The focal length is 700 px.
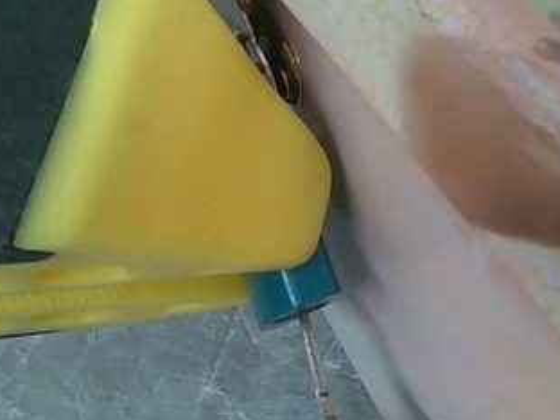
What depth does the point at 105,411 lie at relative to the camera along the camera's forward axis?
225mm

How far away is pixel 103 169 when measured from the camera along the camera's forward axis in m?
0.067

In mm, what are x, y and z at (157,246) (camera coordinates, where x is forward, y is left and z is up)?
(71, 12, -4)

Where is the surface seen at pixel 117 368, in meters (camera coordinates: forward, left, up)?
(0.231, 0.052, -0.051)

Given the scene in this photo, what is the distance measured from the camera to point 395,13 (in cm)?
6.7

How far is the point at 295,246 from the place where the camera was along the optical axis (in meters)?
0.088

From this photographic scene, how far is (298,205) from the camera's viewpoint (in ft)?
0.287

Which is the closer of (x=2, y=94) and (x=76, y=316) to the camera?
(x=2, y=94)

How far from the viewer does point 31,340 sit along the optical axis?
252mm

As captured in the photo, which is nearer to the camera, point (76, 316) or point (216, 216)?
point (216, 216)

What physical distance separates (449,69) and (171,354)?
0.594ft

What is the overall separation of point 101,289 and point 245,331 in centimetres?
12.7

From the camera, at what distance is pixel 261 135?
8.2 cm

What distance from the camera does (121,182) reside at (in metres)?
0.068

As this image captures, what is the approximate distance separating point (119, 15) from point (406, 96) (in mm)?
29

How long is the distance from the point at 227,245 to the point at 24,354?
19.5cm
